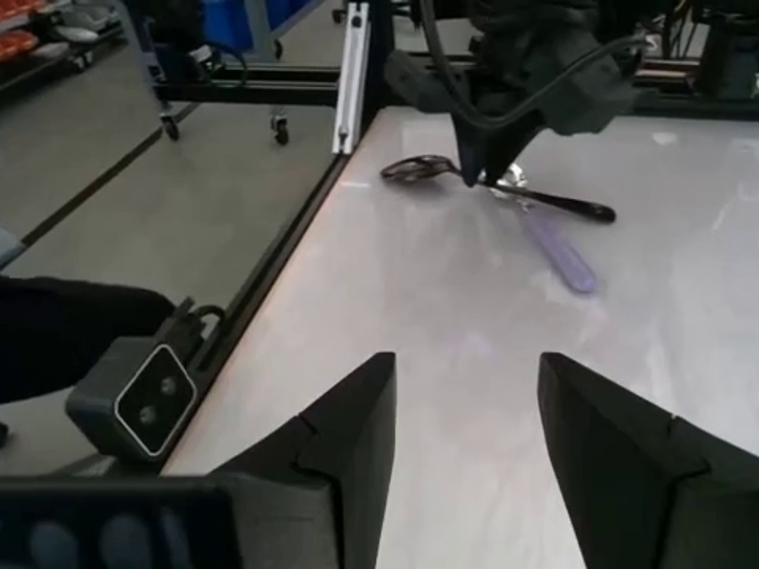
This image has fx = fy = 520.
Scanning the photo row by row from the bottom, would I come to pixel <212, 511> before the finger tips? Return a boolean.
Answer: true
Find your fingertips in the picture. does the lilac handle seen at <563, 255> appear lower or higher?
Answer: higher
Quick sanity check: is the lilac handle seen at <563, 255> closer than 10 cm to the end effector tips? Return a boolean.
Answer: false
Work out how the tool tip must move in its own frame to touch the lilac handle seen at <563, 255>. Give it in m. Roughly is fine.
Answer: 0.09 m right, 0.05 m down and 0.26 m forward
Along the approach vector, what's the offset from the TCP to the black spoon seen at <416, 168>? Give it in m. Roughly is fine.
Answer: ~0.37 m
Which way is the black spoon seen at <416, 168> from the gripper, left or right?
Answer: left
